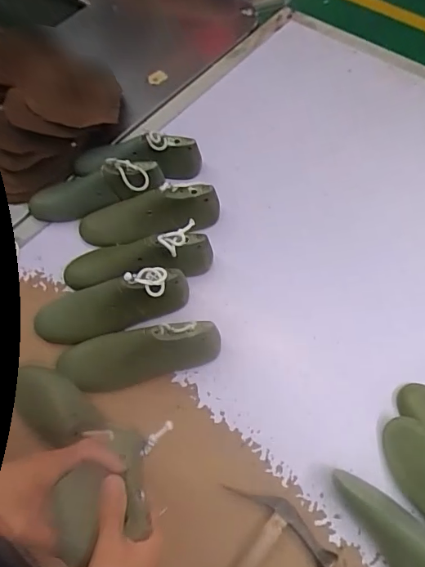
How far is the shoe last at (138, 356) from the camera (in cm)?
66.1
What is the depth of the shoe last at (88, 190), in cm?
78.7
